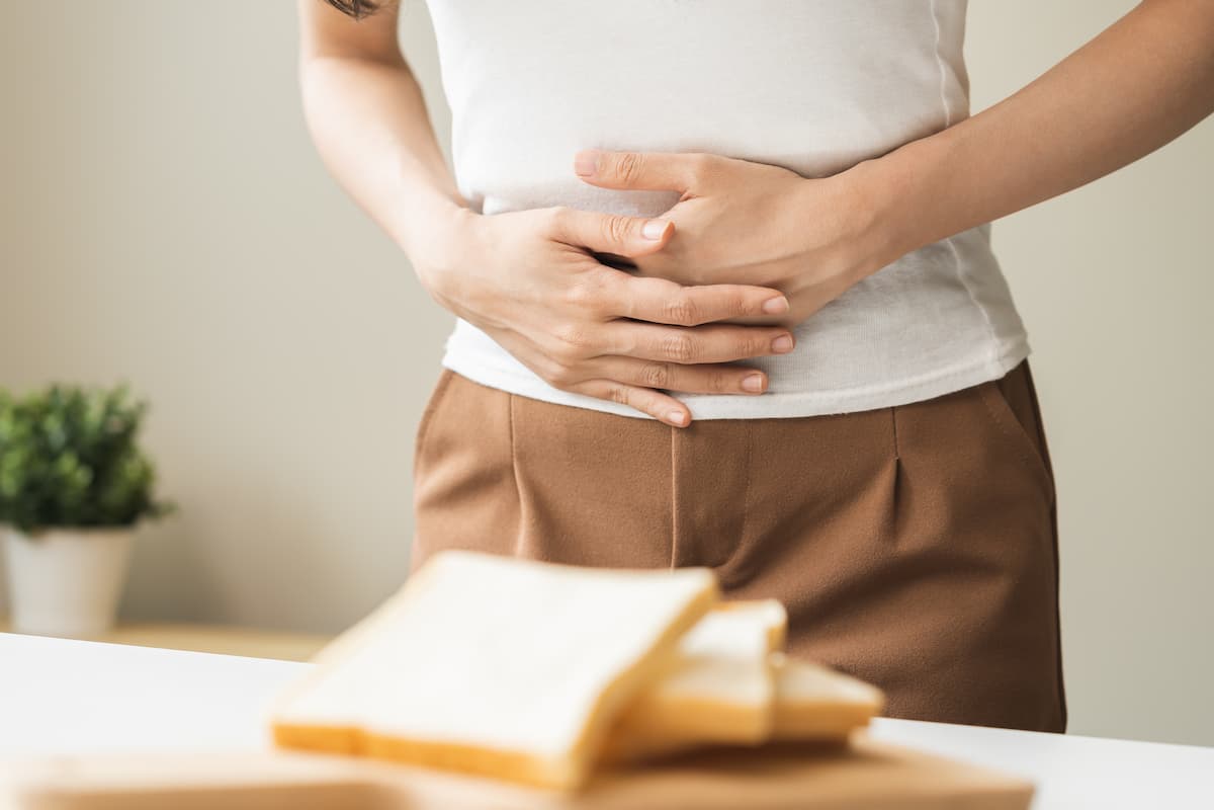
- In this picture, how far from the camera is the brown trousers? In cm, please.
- Relative to the camera, the brown trousers sits at a depth of 103.7 centimeters.
